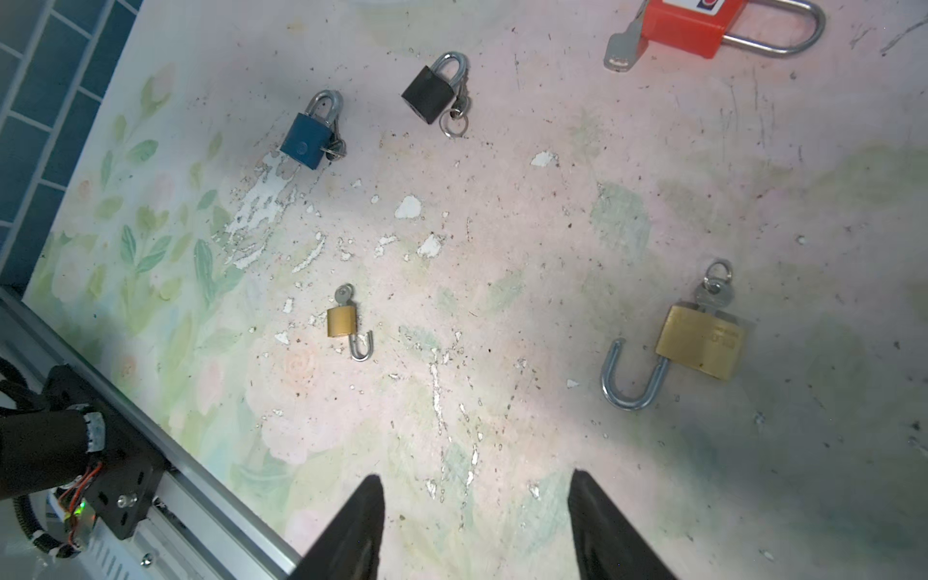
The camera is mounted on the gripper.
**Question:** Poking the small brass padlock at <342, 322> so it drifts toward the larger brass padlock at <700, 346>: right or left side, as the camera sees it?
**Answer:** Left.

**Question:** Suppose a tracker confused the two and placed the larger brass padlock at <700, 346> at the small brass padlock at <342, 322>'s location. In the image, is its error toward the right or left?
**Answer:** Left.

